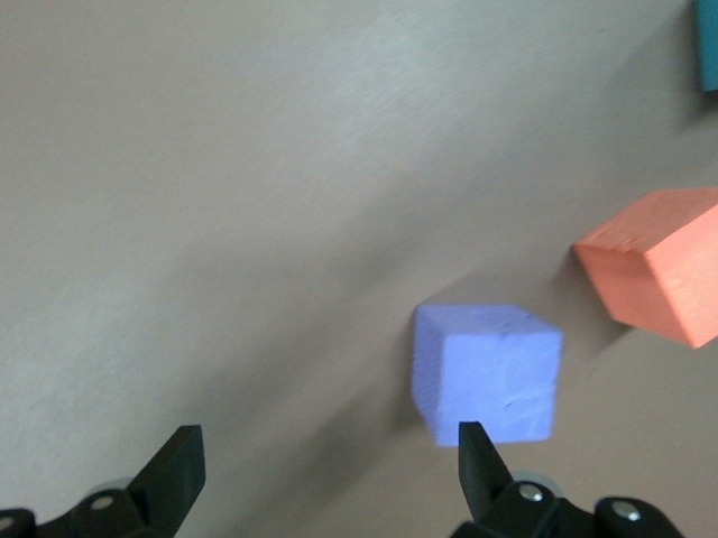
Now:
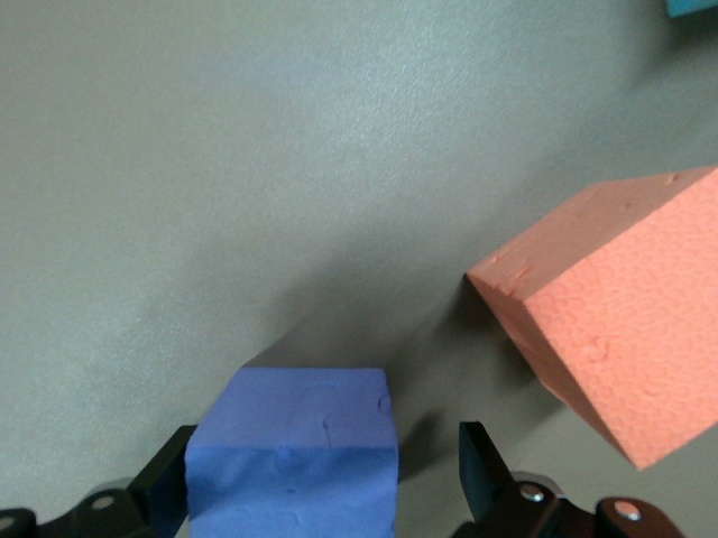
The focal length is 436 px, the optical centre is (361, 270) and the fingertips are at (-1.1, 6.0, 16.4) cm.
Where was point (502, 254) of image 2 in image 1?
[601, 232]
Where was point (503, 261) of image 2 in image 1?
[606, 236]
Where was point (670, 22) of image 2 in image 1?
[701, 95]
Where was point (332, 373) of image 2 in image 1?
[483, 307]
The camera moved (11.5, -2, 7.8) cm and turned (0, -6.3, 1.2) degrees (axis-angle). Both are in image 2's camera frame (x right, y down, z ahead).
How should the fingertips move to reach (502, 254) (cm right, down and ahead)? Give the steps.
In image 1: (601, 232)
Lens distortion: small
Corrected for the turn = (601, 232) rotated by (0, 6.3, -1.2) degrees = (667, 223)
Shift in x = 667 − 502 = 165 px
Pixels from centre = 667 − 361 = 306 px
Depth = (focal length × move right − pixels from centre × move ahead) / shift = (436 × 11.5 − 306 × 7.8) / 165 = (5014 − 2386.8) / 165 = 2627.2 / 165 = 15.9 cm
Right of the camera = (x − centre x) × depth / focal length = (502 − 361) × 15.9 / 436 = 5.1 cm
Down from the camera = (y − centre y) × depth / focal length = (254 − 270) × 15.9 / 436 = -0.6 cm
From the fingertips = (right, down, depth) − fingertips = (5.1, -0.6, 15.9) − (-1.1, 6.0, 16.4) = (6.2, -6.6, -0.5) cm
Between the fingers? no
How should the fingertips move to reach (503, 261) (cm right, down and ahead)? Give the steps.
In image 1: (606, 236)
Lens distortion: small
Corrected for the turn = (606, 236) rotated by (0, 6.3, -1.2) degrees = (673, 228)
Shift in x = 673 − 503 = 170 px
Pixels from centre = 673 − 361 = 312 px
Depth = (focal length × move right − pixels from centre × move ahead) / shift = (436 × 11.5 − 312 × 7.8) / 170 = (5014 − 2433.6) / 170 = 2580.4 / 170 = 15.2 cm
Right of the camera = (x − centre x) × depth / focal length = (503 − 361) × 15.2 / 436 = 5.0 cm
Down from the camera = (y − centre y) × depth / focal length = (261 − 270) × 15.2 / 436 = -0.3 cm
From the fingertips = (right, down, depth) − fingertips = (5.0, -0.3, 15.2) − (-1.1, 6.0, 16.4) = (6.1, -6.3, -1.2) cm
Between the fingers? no
